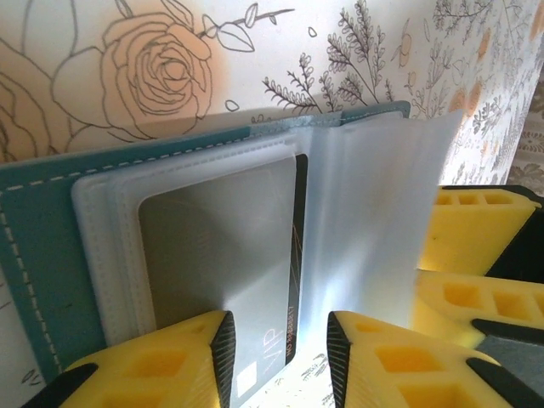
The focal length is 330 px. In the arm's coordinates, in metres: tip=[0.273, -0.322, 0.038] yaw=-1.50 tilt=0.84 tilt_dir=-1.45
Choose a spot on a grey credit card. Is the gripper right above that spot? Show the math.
Grey credit card: at (225, 246)
Where the gripper would land: (252, 307)
Offset right in the image ≈ -0.007 m
Offset up in the image ≈ 0.025 m
Image right, in the arm's axes = (cos(yaw), sin(yaw)) = (cos(-1.50), sin(-1.50)) = (0.071, -0.997)
Image up, in the arm's axes = (-sin(yaw), cos(yaw)) = (0.997, 0.071)
Move = offset right · image right + offset up · image up = -0.007 · (0.071, -0.997) + 0.025 · (0.997, 0.071) = (0.024, 0.009) m
Target = tip + move = (0.273, -0.322) + (0.024, 0.009) = (0.297, -0.313) m
Distance to move = √(0.024² + 0.009²) = 0.026 m
Lined up (within 0.02 m)? 0.026 ≥ 0.02, so no
